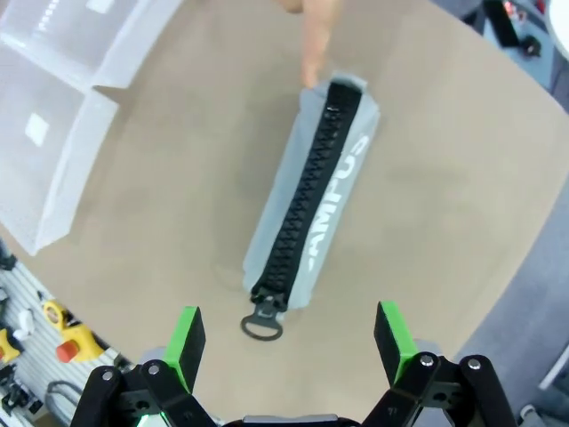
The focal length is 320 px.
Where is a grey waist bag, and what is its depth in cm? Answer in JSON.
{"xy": [336, 120], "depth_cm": 23.2}
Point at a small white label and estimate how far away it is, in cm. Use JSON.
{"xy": [36, 128], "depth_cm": 36.3}
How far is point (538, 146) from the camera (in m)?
0.287
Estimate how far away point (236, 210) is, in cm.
34.4
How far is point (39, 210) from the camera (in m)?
0.373
